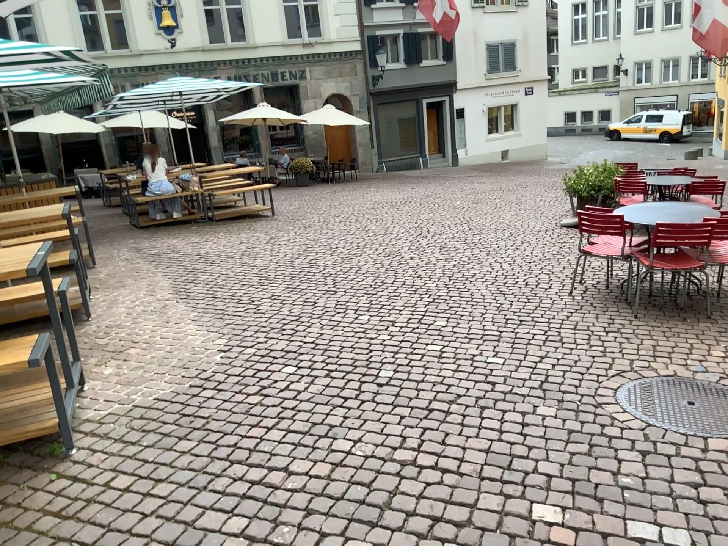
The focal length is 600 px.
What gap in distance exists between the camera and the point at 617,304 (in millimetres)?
4934

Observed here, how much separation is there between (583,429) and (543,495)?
632 mm

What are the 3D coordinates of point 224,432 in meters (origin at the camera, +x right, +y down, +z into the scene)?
(-0.67, 0.80, 3.05)

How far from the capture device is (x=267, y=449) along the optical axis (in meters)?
2.86

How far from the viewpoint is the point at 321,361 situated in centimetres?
394

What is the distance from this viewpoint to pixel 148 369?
3.91 metres

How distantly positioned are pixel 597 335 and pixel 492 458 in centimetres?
192

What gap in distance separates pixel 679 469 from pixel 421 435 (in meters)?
1.14

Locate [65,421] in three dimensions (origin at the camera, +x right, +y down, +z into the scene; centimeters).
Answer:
(-146, 74, 302)

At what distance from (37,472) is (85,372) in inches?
43.7

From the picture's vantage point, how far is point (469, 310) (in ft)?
16.1

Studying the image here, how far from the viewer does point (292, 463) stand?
2.73m

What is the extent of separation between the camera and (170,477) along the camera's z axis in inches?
105

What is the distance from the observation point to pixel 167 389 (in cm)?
359

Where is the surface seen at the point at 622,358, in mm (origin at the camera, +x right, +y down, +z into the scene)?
(1688, 542, 3846)

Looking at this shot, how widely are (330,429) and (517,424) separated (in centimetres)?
94

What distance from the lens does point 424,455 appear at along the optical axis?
2.77 metres
